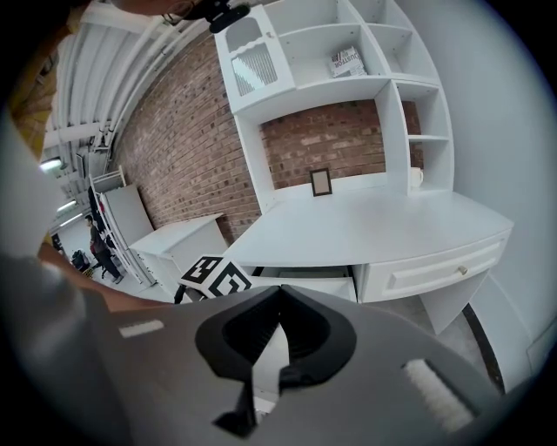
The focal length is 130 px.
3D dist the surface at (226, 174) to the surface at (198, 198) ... 42.5 cm
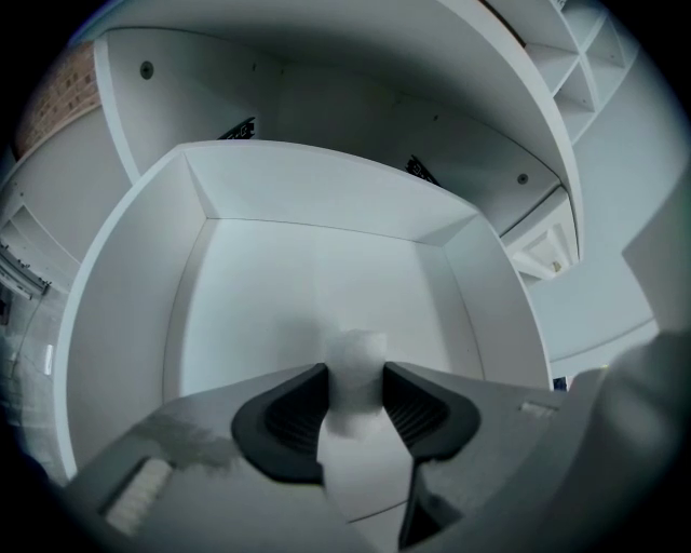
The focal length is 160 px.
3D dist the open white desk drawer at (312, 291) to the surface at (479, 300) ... 18.3 cm
